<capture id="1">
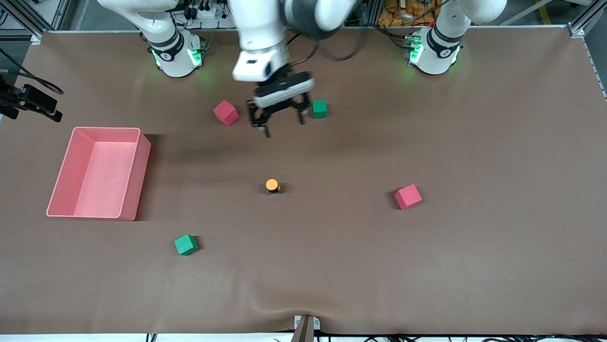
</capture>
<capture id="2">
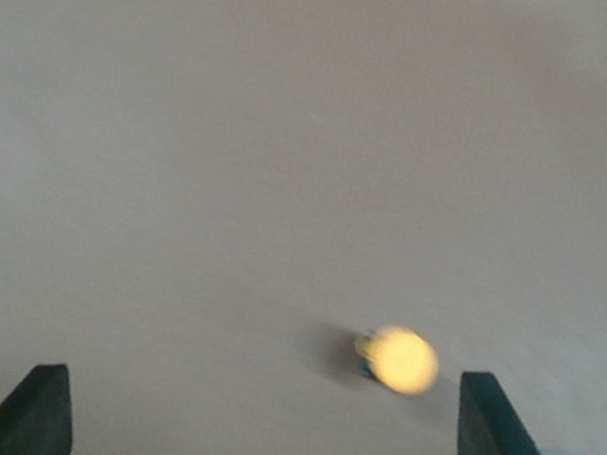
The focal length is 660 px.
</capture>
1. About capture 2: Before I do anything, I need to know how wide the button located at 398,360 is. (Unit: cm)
4.1 centimetres.
